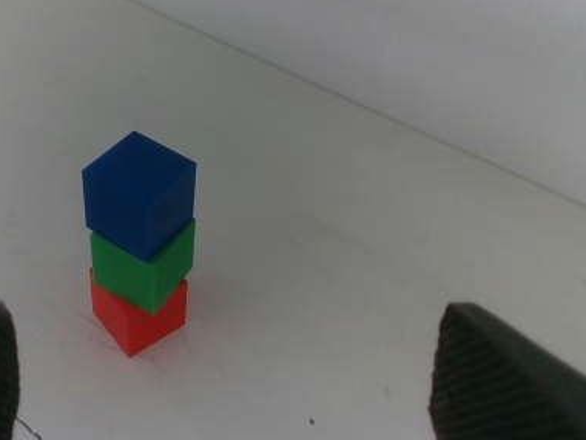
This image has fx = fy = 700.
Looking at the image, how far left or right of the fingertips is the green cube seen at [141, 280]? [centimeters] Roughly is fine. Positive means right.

-4

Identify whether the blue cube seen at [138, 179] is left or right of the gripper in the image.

left

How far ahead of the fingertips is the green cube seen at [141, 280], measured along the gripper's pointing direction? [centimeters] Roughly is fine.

29

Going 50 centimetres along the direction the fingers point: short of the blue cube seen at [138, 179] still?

No.

